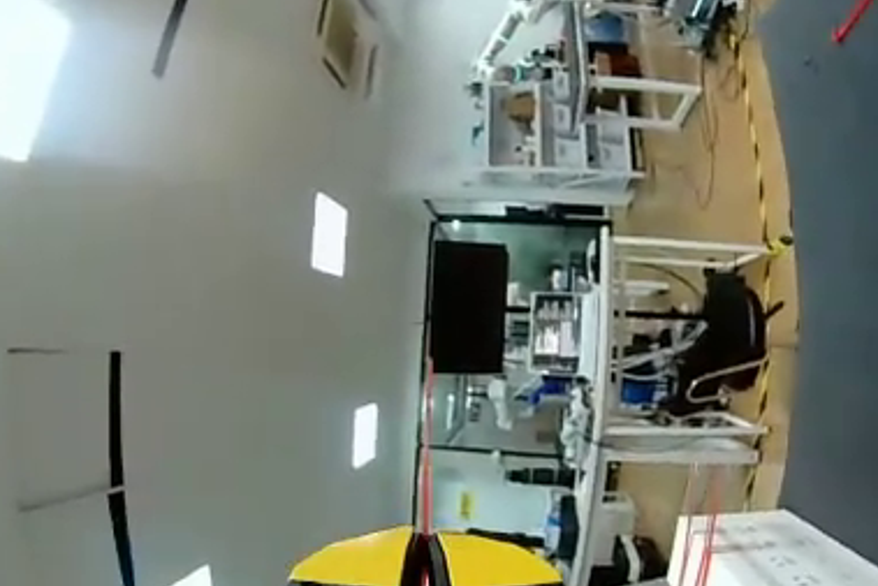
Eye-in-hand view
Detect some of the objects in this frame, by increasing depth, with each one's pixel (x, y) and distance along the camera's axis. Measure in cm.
1. black monitor: [469, 281], 223.6 cm
2. white workbench: [575, 59], 250.2 cm

